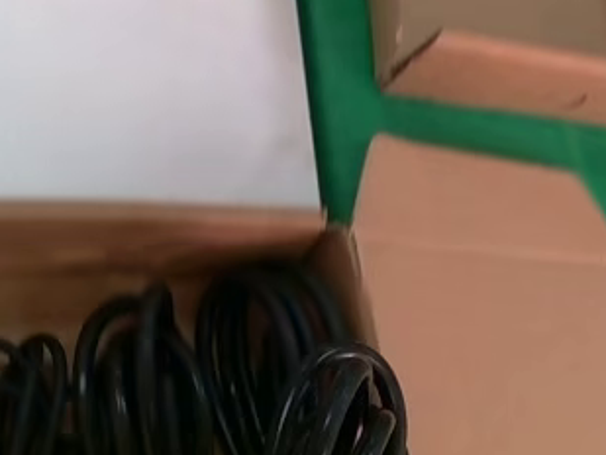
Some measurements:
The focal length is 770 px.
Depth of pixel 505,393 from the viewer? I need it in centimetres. 31.4 cm
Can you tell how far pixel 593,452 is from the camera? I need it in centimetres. 32.0 cm
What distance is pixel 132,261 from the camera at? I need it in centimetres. 27.3 cm
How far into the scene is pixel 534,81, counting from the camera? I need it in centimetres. 34.6 cm
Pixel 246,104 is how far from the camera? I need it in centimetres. 34.3 cm
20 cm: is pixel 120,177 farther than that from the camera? yes
